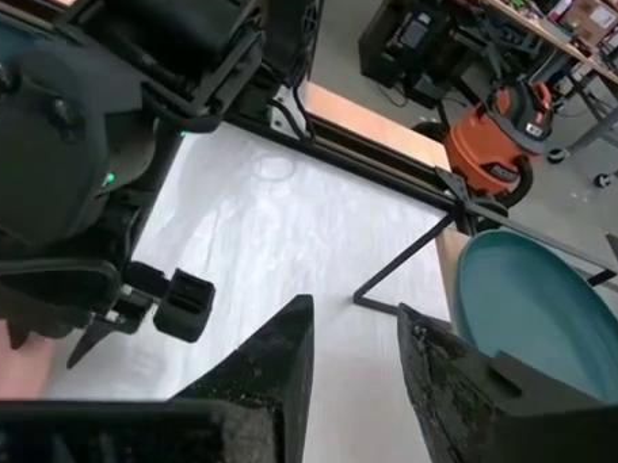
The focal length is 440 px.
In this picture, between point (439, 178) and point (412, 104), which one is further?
point (412, 104)

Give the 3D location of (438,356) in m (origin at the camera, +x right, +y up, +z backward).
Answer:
(0.023, -0.022, -0.077)

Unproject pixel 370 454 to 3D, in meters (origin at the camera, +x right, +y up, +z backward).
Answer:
(0.055, -0.198, -0.387)

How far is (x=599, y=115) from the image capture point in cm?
308.0

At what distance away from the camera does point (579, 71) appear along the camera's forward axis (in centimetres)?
330.9

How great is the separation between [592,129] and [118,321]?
3.56m

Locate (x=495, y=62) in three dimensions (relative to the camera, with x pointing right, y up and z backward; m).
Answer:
(1.272, 1.151, -3.010)

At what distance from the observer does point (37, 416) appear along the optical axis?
0.119ft

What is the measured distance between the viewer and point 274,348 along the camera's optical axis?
0.247ft

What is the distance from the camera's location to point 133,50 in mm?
193

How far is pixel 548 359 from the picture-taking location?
13.38 inches

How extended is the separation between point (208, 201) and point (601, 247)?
118.00 inches

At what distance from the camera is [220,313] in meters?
0.40

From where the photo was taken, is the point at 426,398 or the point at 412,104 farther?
the point at 412,104

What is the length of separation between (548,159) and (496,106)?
1.26 metres

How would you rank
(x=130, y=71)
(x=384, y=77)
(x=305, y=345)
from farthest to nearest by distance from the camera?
(x=384, y=77), (x=130, y=71), (x=305, y=345)

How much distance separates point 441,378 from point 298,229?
426 millimetres

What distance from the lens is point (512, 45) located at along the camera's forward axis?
10.297ft

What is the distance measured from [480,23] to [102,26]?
2923 millimetres

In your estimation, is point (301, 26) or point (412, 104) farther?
point (412, 104)

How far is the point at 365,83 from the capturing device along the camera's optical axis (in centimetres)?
257.7

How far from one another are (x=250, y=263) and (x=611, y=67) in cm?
340.1

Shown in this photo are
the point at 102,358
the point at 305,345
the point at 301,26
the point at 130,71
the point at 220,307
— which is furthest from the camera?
the point at 301,26
